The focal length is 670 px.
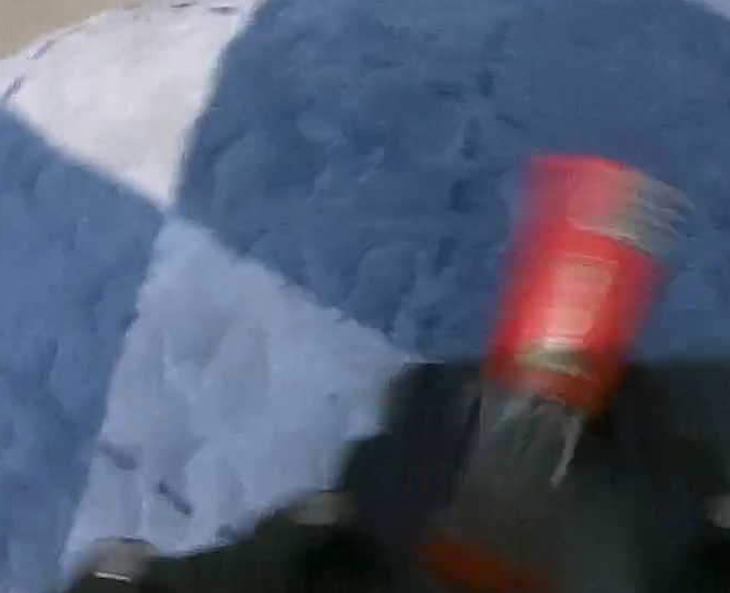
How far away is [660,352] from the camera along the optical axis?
0.365ft

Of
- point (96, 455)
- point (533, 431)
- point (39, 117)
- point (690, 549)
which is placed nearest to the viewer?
point (690, 549)

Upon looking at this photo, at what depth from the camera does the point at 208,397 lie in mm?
126

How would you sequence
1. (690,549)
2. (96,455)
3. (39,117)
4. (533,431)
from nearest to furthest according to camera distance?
1. (690,549)
2. (533,431)
3. (96,455)
4. (39,117)

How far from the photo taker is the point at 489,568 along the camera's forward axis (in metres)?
0.096

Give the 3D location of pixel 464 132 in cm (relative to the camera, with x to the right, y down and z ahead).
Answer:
(2.0, -3.3, 13.0)

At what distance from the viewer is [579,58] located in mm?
130

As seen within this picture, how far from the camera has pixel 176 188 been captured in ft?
0.457

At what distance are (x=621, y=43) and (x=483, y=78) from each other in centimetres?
3.2

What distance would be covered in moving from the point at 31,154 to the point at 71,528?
88 mm

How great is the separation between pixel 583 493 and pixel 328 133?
8.6cm

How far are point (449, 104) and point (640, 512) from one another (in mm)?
88

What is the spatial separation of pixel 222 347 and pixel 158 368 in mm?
15

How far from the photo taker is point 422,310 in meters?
0.122

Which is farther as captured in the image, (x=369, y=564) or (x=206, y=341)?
(x=206, y=341)

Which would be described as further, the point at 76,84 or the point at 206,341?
the point at 76,84

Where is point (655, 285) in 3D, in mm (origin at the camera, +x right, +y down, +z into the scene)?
(53, -1, 114)

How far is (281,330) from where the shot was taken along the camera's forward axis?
12.6 centimetres

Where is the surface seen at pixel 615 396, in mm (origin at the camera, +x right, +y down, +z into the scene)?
(41, 17, 103)

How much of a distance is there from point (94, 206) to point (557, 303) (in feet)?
0.336

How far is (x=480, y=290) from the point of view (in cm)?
12.1

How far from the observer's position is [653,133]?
0.403 ft

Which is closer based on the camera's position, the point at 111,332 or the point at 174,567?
the point at 174,567
